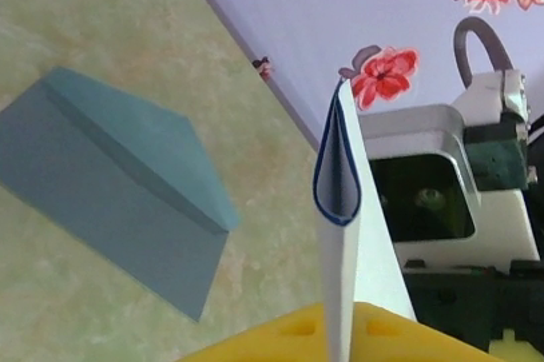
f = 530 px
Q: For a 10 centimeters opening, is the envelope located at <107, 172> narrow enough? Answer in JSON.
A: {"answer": false}
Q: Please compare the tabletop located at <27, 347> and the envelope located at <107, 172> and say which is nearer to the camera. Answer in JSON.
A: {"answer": "tabletop"}
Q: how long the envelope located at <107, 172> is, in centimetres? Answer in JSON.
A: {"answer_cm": 22.0}
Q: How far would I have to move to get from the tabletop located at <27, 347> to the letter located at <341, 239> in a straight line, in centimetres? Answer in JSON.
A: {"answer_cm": 34.0}
